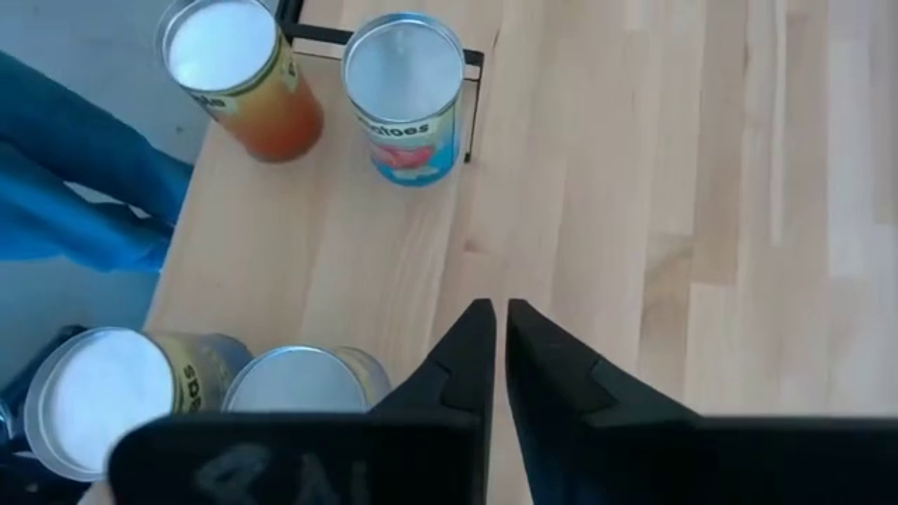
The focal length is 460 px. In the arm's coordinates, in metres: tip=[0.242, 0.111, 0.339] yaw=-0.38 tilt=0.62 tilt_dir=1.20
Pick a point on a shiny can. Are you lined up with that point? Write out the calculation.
Shiny can: at (122, 378)
Where the gripper would land, going straight down: (463, 363)
Error right in the picture ≈ -0.161 m
Error up in the picture ≈ -0.013 m
Picture right, in the arm's axes = (cos(yaw), sin(yaw)) = (cos(-0.38), sin(-0.38)) = (0.929, -0.371)
Picture up, in the arm's axes = (-sin(yaw), cos(yaw)) = (0.371, 0.929)
Move = error right × picture right + error up × picture up = -0.161 × (0.929, -0.371) + (-0.013) × (0.371, 0.929) = (-0.154, 0.048) m
New position = tip + move = (0.242, 0.111) + (-0.154, 0.048) = (0.088, 0.159) m
Length of the move = √((-0.154)² + 0.048²) = 0.161 m
Lined up (within 0.02 m)? 0.161 ≥ 0.02, so no
